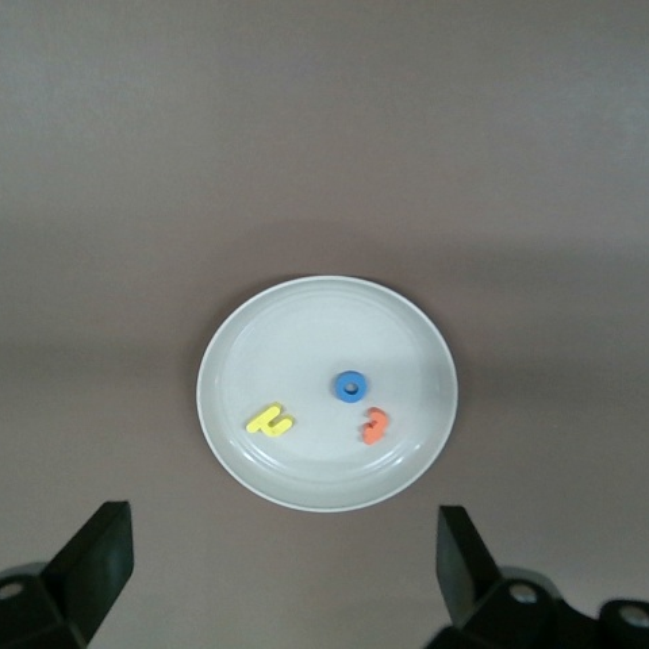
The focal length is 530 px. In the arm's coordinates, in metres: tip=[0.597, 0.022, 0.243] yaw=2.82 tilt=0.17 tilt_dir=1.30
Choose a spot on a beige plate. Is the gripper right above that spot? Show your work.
Beige plate: pixel (294, 326)
Spot straight below the gripper: (303, 314)
Offset right in the picture: about -0.007 m
Offset up in the picture: about -0.010 m
Picture right, in the arm's axes = (cos(yaw), sin(yaw)) = (cos(2.82), sin(2.82)) = (-0.949, 0.316)
Picture up, in the arm's axes = (-sin(yaw), cos(yaw)) = (-0.316, -0.949)
Move = offset right * picture right + offset up * picture up = -0.007 * (-0.949, 0.316) + (-0.010) * (-0.316, -0.949) = (0.010, 0.007) m
Target = tip + move = (0.597, 0.022) + (0.010, 0.007) = (0.607, 0.029) m
Length of the move = sqrt(0.010^2 + 0.007^2) = 0.012 m
Lined up (within 0.02 m)? 0.012 < 0.02, so yes
